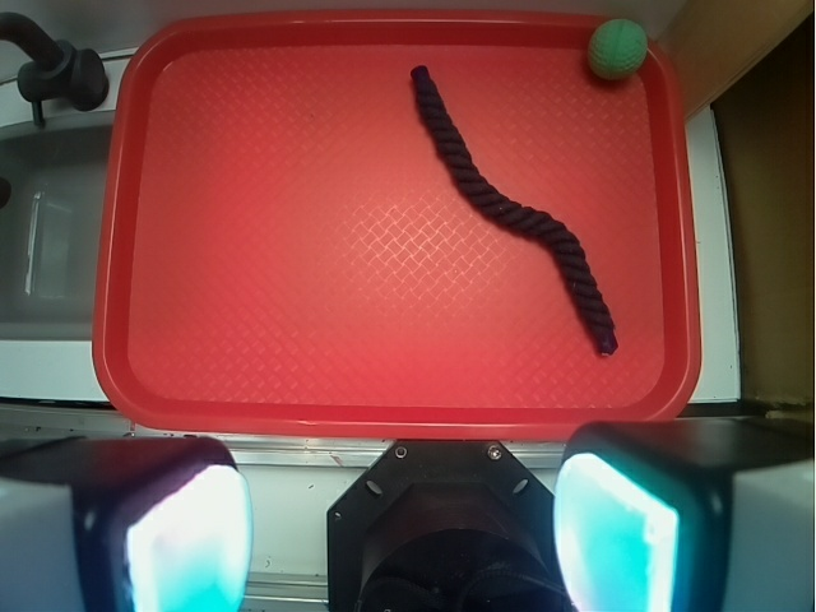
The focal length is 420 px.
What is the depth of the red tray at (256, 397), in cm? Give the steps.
Real size ≈ 41.4 cm
Opposite edges: (103, 222), (691, 228)
Size in the image = √((691 - 103)² + (228 - 222)²) = 588 px
Depth = focal length · real size / size in the image = 420 · 41.4 / 588 = 29.6 cm
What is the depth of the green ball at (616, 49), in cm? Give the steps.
Real size ≈ 4.0 cm
Opposite edges: (588, 49), (647, 49)
Size in the image = 647 - 588 = 59 px
Depth = focal length · real size / size in the image = 420 · 4.0 / 59 = 28.5 cm
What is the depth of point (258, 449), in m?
0.29
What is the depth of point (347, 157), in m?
0.30
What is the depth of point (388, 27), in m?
0.30
